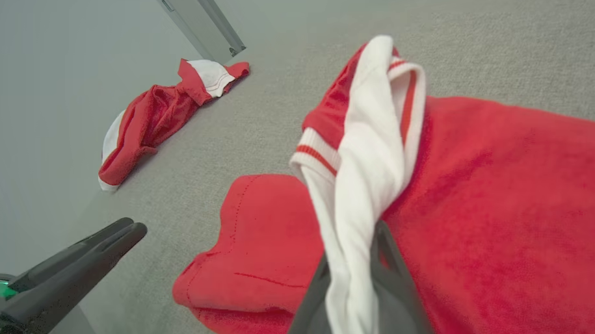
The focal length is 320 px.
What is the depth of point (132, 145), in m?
0.386
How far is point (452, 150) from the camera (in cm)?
15.0
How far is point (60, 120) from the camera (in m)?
0.835
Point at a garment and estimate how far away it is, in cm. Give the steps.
Location: (161, 109)
Opposite edges: (101, 165), (217, 63)
Apparent size = √((217 - 101)² + (165 - 63)²) = 154 px
Physical size ≈ 19.7 cm
Distance from the camera = focal length × physical size / apparent size = 320 × 19.7 / 154 = 40.9 cm
